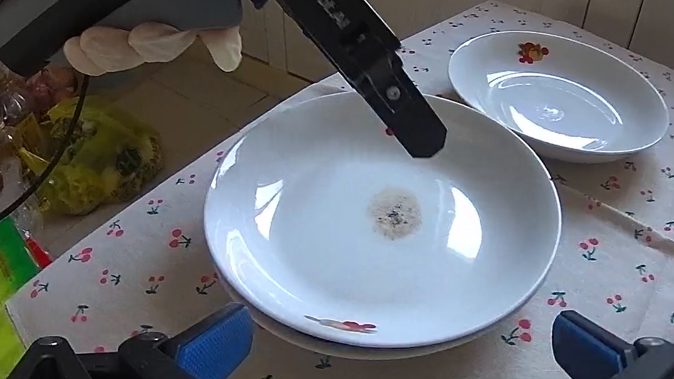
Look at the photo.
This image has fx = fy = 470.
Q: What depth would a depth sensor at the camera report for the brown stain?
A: 26.0 centimeters
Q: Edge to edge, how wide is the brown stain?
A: 2.7 centimeters
